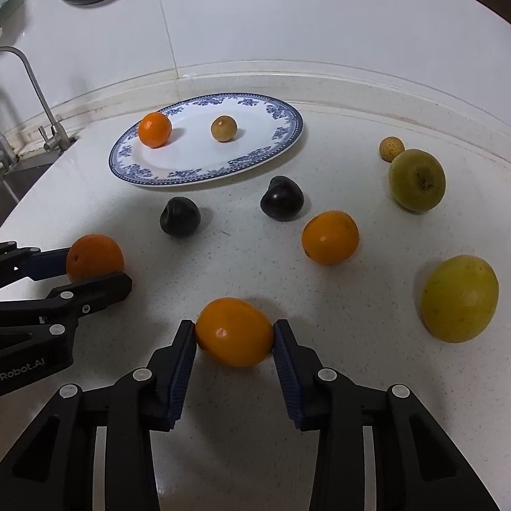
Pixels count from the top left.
### Splitting the image with a vertical line between the orange citrus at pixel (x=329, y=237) and the large orange at pixel (x=233, y=331), is the orange citrus in the left or right part?
Right

### When the large orange at pixel (x=233, y=331) and the orange citrus are slid together sideways, which edge of the large orange at pixel (x=233, y=331) makes contact, left or right?
Right

### Would `dist(the large orange at pixel (x=233, y=331)) > dist(the faucet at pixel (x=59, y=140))` evaluate to true, with dist measured from the camera?
No

### In top-left-origin pixel coordinates, would checking whether the y of the large orange at pixel (x=233, y=331) is below the y of the orange citrus numerically return true?
No

### Would cropping away the left half of the photo leave the faucet in it?
No

### In the OpenGL convention, where the camera looks down the negative z axis, which object has a z value nearer to zero, the orange citrus or the faucet?
The orange citrus

